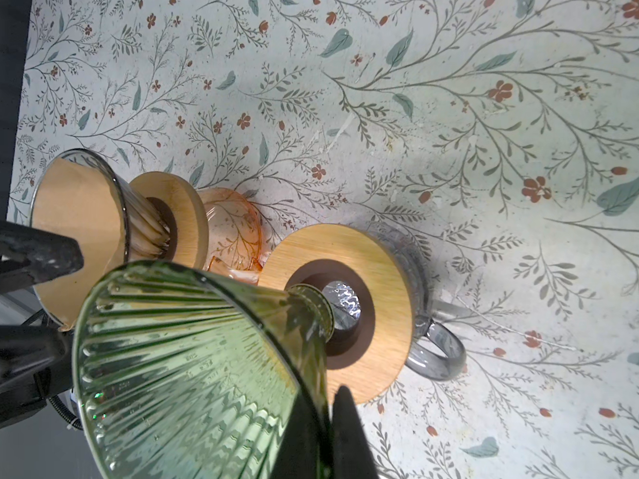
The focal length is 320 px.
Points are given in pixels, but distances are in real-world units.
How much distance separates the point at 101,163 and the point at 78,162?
2.0 centimetres

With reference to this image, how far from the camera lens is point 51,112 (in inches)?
19.08

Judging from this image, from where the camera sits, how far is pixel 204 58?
0.360 meters

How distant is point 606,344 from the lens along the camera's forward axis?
22.0cm

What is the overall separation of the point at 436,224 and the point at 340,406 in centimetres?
20.8

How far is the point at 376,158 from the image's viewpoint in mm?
283

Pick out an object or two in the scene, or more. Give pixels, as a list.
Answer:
- grey glass mug [433,354]
- green ribbed glass dripper [192,377]

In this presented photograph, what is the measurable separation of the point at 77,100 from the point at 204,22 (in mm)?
244

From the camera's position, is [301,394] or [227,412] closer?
[301,394]

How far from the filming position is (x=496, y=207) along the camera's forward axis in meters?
0.245

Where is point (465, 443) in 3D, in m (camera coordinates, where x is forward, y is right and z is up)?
(0.262, 0.117, -0.152)

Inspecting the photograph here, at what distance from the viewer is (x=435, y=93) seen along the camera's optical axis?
0.850 ft

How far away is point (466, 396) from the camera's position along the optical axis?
26.0cm

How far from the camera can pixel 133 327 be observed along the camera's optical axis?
11.5 centimetres

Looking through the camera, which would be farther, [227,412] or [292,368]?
[227,412]

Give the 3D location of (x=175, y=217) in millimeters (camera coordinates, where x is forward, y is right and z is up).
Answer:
(250, -112, 16)

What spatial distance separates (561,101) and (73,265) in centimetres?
30.9

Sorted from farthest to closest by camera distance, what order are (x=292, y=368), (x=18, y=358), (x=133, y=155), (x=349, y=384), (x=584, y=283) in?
1. (x=133, y=155)
2. (x=584, y=283)
3. (x=349, y=384)
4. (x=18, y=358)
5. (x=292, y=368)
